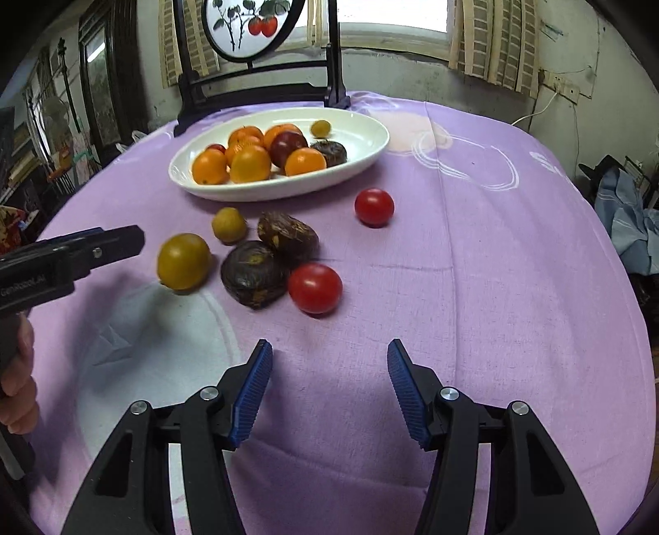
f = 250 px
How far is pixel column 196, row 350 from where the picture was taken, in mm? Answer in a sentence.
The depth is 133 mm.
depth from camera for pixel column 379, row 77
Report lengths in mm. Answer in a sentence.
The camera is 752 mm from pixel column 379, row 77.
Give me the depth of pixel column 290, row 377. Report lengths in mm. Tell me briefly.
Depth: 125 mm.
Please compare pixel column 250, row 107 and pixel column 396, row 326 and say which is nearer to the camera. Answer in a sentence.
Pixel column 396, row 326 is nearer the lens.
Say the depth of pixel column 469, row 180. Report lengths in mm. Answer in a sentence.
The depth is 226 mm.
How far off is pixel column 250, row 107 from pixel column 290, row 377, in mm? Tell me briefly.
Roughly 541 mm in a straight line.
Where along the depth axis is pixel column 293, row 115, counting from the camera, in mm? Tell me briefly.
Roughly 324 mm from the viewpoint.
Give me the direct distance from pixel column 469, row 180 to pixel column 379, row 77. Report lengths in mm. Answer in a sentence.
My estimate is 875 mm.
